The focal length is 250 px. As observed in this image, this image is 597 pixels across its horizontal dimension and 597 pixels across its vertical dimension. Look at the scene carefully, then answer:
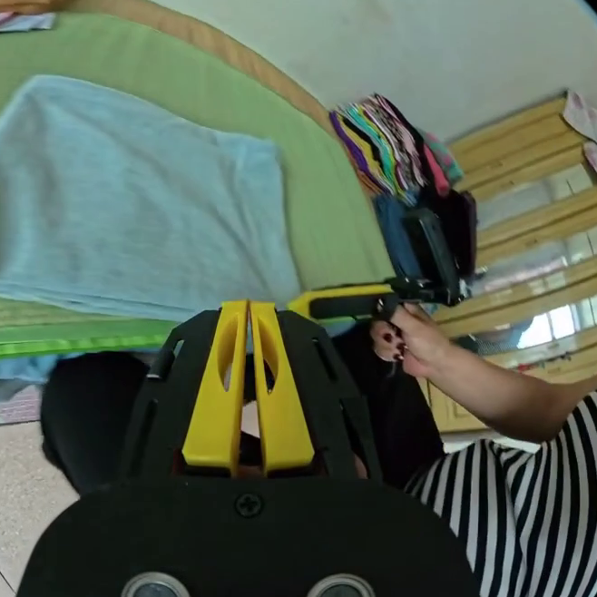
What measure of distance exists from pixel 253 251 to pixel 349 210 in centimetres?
51.6

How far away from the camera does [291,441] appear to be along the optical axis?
6.5 cm

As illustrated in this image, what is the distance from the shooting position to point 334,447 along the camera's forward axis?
6.5 cm

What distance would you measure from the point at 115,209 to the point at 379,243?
87.0 centimetres

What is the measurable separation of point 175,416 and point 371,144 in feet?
3.96

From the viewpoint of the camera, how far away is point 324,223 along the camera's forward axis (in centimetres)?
61.9

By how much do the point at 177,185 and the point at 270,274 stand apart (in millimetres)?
192

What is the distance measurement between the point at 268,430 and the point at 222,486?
0.02 meters

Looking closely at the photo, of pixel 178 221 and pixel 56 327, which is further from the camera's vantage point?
pixel 178 221

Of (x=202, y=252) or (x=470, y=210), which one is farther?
(x=470, y=210)

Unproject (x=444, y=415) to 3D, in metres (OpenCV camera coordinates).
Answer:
(1.099, 0.821, 1.611)

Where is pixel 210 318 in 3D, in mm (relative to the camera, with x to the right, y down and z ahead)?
(-38, 9, 105)

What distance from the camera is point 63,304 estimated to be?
158mm

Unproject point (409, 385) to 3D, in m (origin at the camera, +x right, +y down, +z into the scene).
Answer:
(0.248, 0.182, 0.518)

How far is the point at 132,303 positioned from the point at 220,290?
11.6 centimetres

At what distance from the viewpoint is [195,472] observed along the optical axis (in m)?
0.06

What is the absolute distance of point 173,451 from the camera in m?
0.06

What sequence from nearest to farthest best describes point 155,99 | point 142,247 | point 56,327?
point 56,327, point 142,247, point 155,99

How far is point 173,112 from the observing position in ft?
1.17

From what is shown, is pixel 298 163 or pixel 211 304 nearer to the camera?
pixel 211 304

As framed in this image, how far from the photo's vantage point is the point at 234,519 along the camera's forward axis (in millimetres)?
40

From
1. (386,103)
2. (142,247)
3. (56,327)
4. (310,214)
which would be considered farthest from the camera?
(386,103)

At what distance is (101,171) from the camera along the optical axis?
22.0cm
